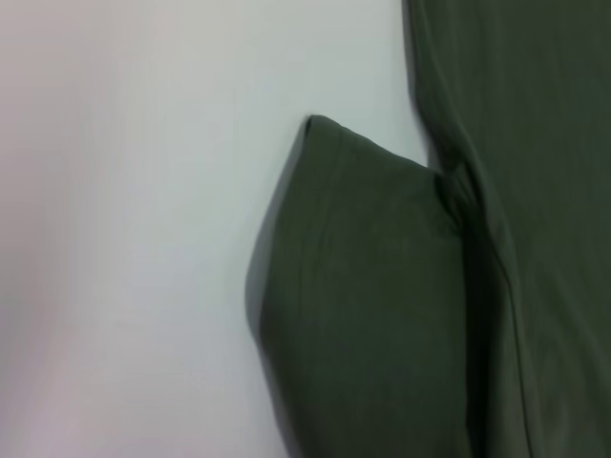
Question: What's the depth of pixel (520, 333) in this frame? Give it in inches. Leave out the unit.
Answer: 9.2

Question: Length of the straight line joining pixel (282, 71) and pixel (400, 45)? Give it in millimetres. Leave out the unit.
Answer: 70

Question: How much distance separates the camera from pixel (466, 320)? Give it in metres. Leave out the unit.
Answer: 0.237

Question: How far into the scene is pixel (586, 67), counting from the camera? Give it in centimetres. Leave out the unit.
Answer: 34.5

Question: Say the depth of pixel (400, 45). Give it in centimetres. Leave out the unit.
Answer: 26.7

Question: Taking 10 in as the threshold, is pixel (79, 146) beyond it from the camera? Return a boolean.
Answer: false

